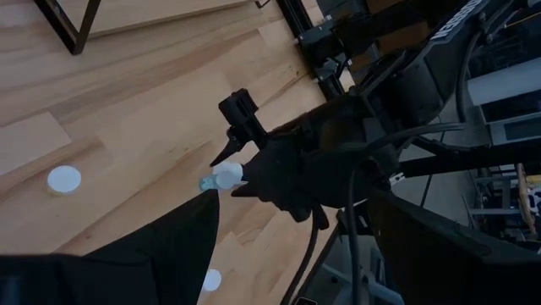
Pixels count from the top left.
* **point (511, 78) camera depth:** 476.4 cm.
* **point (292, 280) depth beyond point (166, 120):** 9.8 cm.
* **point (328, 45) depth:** 65.3 cm.
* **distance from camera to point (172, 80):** 42.6 cm.
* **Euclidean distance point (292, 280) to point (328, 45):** 52.5 cm.
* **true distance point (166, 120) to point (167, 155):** 5.3 cm.
